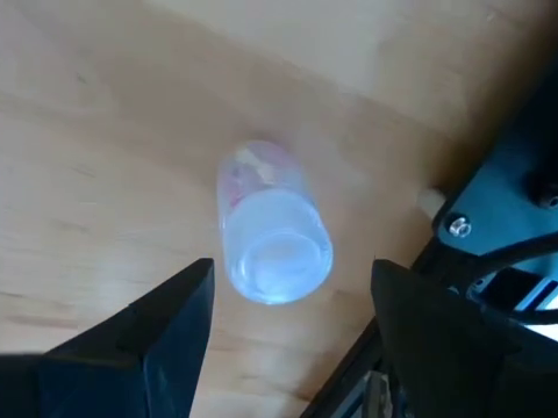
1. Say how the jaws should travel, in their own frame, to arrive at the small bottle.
It needs 0.9 centimetres left, 1.3 centimetres up and 0.3 centimetres forward.
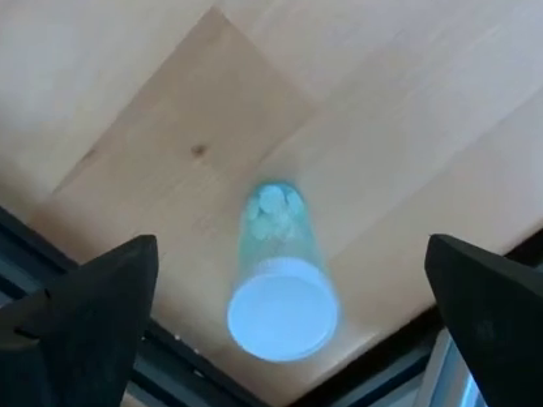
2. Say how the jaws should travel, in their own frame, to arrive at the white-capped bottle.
It needs 0.2 centimetres left, 0.1 centimetres down and 1.5 centimetres back.
